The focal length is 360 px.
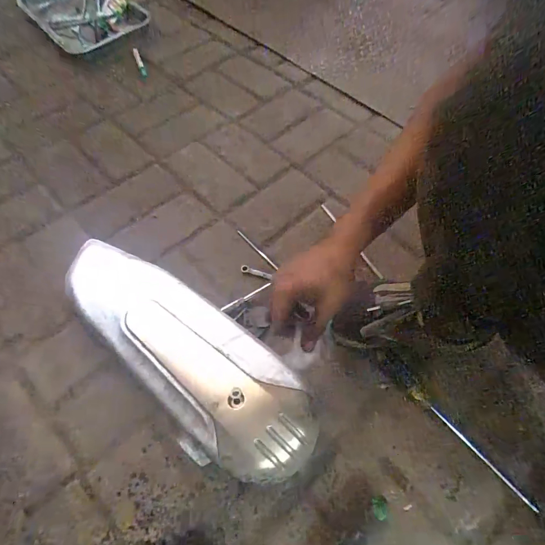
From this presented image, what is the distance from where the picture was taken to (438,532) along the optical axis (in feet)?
1.572

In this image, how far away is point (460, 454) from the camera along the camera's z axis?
0.514m

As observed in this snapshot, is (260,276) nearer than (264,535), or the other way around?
(264,535)

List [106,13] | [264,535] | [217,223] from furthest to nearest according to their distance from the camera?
[106,13]
[217,223]
[264,535]

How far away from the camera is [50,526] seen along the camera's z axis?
44.8cm

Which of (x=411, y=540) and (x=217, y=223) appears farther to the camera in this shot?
(x=217, y=223)

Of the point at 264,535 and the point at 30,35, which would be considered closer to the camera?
the point at 264,535

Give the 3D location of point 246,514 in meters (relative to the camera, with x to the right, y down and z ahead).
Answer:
(-0.035, 0.321, 0.473)

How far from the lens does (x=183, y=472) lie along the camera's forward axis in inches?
19.00

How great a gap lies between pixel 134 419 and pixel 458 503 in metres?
0.468

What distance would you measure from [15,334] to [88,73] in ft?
2.690

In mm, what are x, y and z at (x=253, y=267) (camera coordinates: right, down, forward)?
(-36, -9, 654)

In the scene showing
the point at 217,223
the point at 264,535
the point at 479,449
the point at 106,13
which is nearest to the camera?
the point at 264,535

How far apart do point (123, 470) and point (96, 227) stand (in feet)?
1.446

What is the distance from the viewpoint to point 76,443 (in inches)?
19.64

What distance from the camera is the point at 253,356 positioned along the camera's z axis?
0.514 metres

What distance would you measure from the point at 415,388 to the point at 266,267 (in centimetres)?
31.6

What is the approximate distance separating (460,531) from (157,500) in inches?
16.00

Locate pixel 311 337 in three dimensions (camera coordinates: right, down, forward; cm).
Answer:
(5.0, 8.2, 45.2)

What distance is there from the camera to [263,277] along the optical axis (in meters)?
0.645

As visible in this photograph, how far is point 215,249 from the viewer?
668 mm

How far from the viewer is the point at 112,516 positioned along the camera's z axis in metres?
0.458

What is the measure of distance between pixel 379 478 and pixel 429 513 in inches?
2.99
